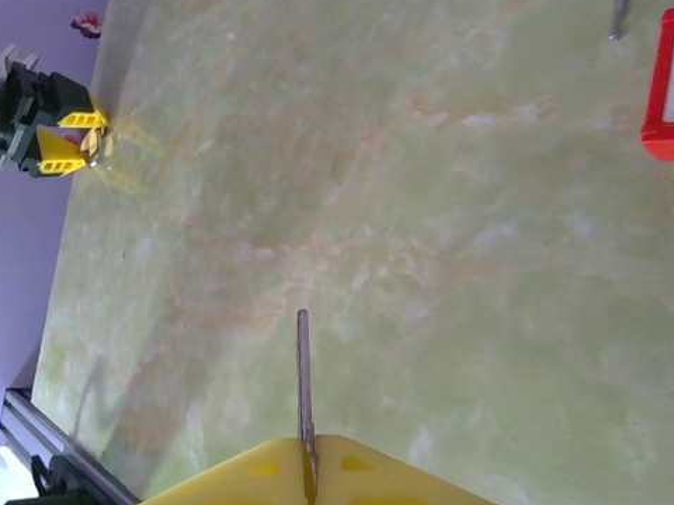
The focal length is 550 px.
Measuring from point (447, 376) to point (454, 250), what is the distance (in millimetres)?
54

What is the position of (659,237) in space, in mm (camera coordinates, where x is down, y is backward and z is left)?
(-5, -189, -107)

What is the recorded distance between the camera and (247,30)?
399mm

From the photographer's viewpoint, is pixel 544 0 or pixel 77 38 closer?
pixel 544 0

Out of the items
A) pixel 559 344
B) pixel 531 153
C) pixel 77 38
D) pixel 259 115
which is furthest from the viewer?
pixel 77 38

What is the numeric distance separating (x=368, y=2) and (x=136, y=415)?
339 mm

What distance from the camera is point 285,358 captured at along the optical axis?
0.31 m

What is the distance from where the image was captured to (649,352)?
0.608 ft

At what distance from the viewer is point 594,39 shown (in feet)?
0.71

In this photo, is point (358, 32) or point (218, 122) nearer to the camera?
point (358, 32)

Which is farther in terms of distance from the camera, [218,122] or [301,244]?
[218,122]

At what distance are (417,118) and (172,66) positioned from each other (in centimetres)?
29.8

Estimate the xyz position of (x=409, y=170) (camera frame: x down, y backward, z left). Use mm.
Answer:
(-40, -269, -35)

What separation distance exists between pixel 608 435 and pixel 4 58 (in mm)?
615

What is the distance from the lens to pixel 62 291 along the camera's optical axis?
1.917 feet

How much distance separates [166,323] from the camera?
1.345 feet

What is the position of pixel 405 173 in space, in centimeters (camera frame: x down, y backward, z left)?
(-3.9, -27.1, -3.3)

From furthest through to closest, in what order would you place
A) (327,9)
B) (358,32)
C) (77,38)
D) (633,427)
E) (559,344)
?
(77,38) > (327,9) > (358,32) > (559,344) > (633,427)

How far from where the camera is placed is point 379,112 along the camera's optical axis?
290 mm

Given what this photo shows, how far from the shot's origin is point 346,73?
31.4 cm

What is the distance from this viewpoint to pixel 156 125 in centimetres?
48.3

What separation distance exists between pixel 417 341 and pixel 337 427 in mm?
64

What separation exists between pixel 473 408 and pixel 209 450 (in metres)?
0.19
